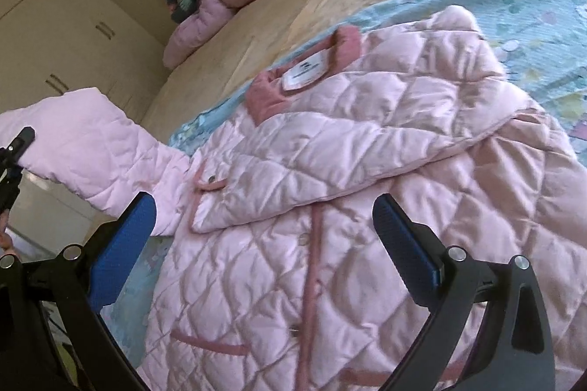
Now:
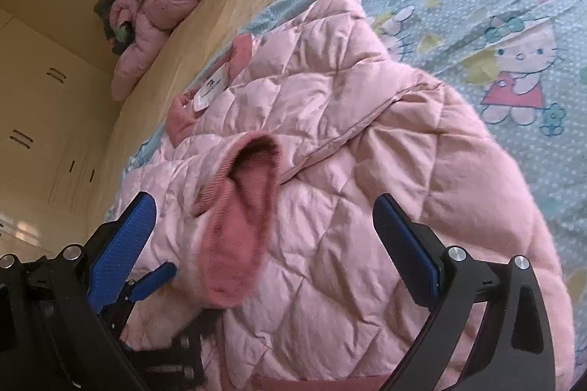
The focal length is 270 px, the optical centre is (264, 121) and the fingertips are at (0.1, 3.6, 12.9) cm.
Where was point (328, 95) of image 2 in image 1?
[455, 102]
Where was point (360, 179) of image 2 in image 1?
[482, 179]
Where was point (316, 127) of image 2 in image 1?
[449, 126]
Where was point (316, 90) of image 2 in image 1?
[446, 95]
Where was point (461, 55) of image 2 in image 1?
[557, 93]
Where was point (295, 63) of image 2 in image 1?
[424, 66]
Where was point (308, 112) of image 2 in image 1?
[441, 112]
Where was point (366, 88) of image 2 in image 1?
[497, 101]
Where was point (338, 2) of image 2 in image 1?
[465, 20]
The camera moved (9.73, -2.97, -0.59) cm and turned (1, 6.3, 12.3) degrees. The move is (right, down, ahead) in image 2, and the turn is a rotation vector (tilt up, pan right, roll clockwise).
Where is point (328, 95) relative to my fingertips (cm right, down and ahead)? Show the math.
In image 1: (455, 102)
Lens distortion: too large to triangulate
Estimated depth ~ 23.9 cm
Right of the camera = (x - centre x) * depth / focal length = (328 - 264) * 23.9 / 270 = 5.7 cm
Down from the camera = (y - centre y) * depth / focal length = (95 - 121) * 23.9 / 270 = -2.3 cm
From the fingertips = (right, down, depth) - fingertips = (5.7, -2.3, 23.9) - (0.1, 3.6, 12.9) = (5.6, -5.9, 11.0) cm
Would the fingertips close on that exact spot? no
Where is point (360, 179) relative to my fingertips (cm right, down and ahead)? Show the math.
In image 1: (482, 179)
Lens distortion: too large to triangulate
Estimated depth ~ 18.3 cm
Right of the camera ~ 6.9 cm
Down from the camera ~ 4.1 cm
From the fingertips = (right, down, depth) - fingertips = (6.9, 4.1, 18.3) - (0.1, 3.6, 12.9) = (6.8, 0.5, 5.4) cm
Would the fingertips close on that exact spot? no
